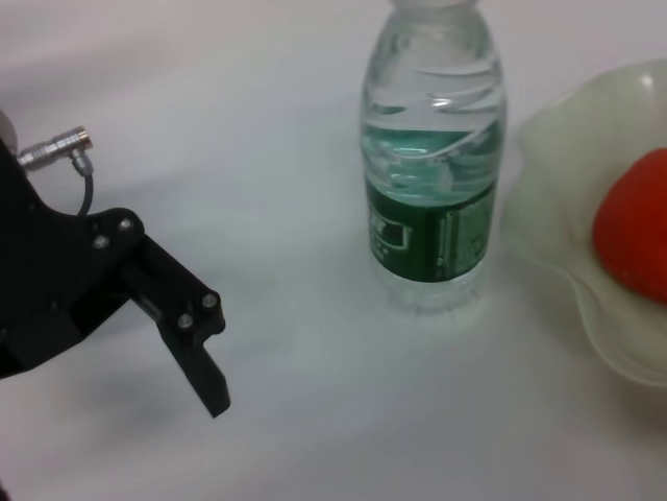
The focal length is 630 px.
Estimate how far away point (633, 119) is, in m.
0.344
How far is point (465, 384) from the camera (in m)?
0.296
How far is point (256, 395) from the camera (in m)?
0.301
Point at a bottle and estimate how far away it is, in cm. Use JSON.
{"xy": [434, 106], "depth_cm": 22.7}
